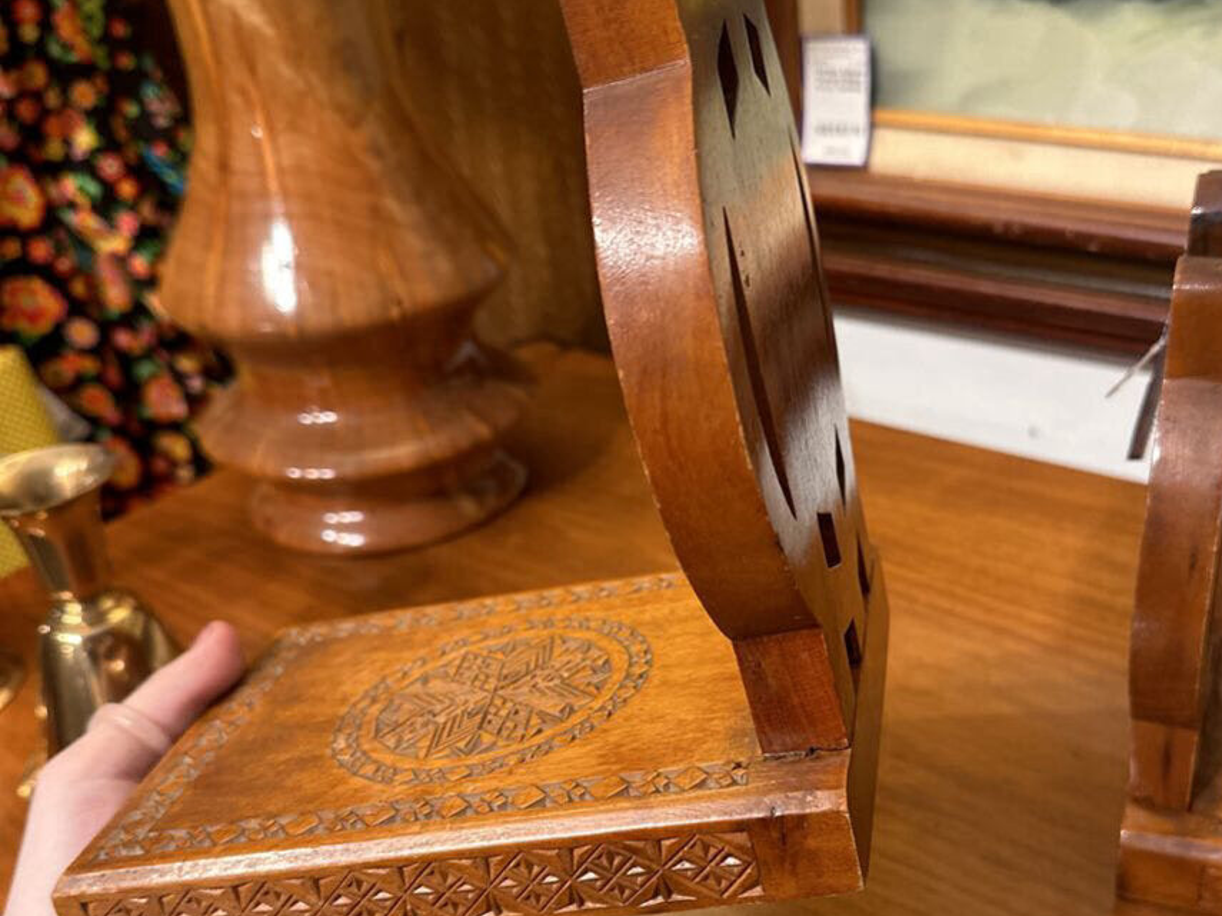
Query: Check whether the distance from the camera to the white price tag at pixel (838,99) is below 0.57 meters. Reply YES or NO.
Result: NO.
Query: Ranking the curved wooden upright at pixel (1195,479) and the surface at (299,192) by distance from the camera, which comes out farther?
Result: The surface at (299,192).
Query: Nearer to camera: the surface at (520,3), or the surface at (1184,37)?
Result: The surface at (1184,37).
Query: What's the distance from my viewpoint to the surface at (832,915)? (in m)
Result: 0.527 meters.
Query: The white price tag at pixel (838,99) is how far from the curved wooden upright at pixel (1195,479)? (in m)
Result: 0.359 meters.
